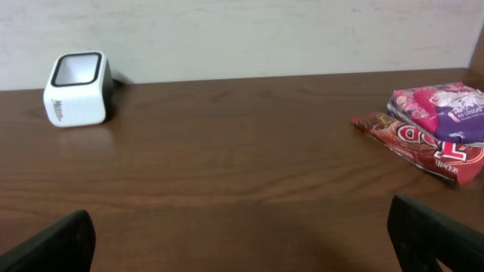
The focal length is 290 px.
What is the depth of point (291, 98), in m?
0.535
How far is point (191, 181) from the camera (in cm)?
35.6
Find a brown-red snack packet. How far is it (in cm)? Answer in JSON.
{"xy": [450, 159], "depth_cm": 31.3}
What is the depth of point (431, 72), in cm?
61.9
